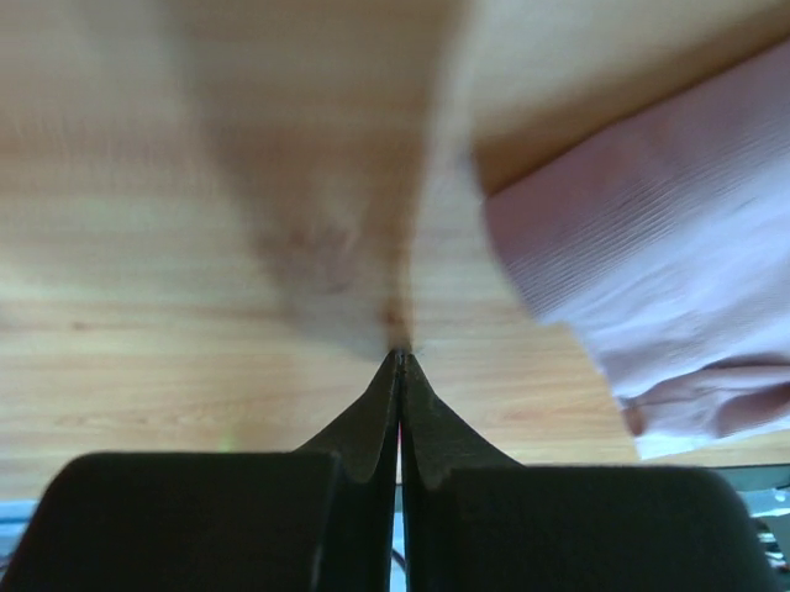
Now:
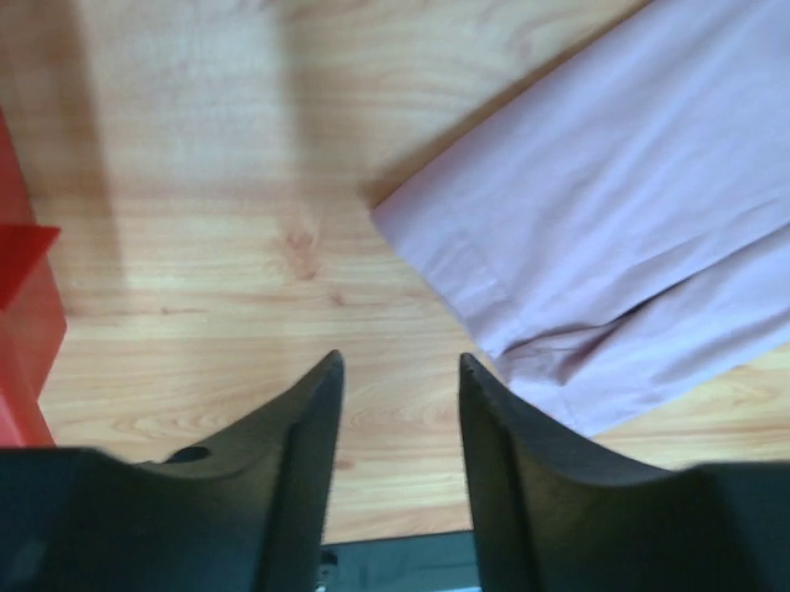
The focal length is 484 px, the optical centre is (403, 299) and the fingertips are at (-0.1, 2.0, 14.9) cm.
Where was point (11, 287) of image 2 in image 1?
out of view
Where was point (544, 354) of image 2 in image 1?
[707, 396]
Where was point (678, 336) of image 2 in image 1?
out of view
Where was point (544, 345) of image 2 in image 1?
[709, 384]
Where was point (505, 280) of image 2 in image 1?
[702, 312]
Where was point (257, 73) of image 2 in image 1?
out of view
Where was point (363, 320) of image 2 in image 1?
[426, 339]
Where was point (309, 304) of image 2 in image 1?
[334, 321]
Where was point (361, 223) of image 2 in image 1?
[454, 217]
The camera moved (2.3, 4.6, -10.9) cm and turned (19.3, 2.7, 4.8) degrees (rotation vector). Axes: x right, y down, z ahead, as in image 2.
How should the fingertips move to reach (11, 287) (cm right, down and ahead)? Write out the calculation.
Match in image 1: out of view, so can't triangulate
Depth by eye ≈ 14.0 cm
Right of the camera ≈ -11.5 cm
Down from the camera ≈ -0.3 cm
From the fingertips = (right, down, depth) − fingertips = (-11.5, -0.3, 14.0) − (-0.1, 2.0, 14.9) = (-11.4, -2.3, -0.9) cm
Would closing now pinch that exact spot? no
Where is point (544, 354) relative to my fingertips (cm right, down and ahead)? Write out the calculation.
Match in image 1: (707, 396)
Lens distortion: small
Corrected for the turn = (707, 396) rotated by (-19.3, -2.7, -4.8) degrees = (726, 550)
Disparity in y = 550 − 354 = 196 px
Pixels from centre = 550 − 299 = 251 px
Depth = (focal length × move down − pixels from centre × move ahead) / disparity = (484 × 4.6 − 251 × (-10.9)) / 196 = (2226.4 − (-2735.9)) / 196 = 4962.3 / 196 = 25.3 cm
Right of the camera = (x − centre x) × depth / focal length = (544 − 403) × 25.3 / 484 = 7.4 cm
Down from the camera = (y − centre y) × depth / focal length = (354 − 299) × 25.3 / 484 = 2.9 cm
From the fingertips = (right, down, depth) − fingertips = (7.4, 2.9, 25.3) − (-0.1, 2.0, 14.9) = (7.5, 0.9, 10.4) cm
Would closing now pinch that exact spot? no
